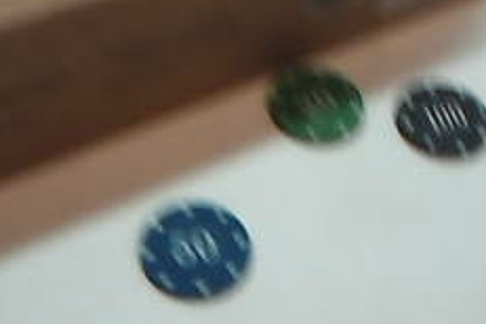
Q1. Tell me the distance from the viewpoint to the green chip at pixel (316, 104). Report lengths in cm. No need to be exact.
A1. 37 cm or so.

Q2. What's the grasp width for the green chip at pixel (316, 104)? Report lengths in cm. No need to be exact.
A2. That'd be about 4 cm.

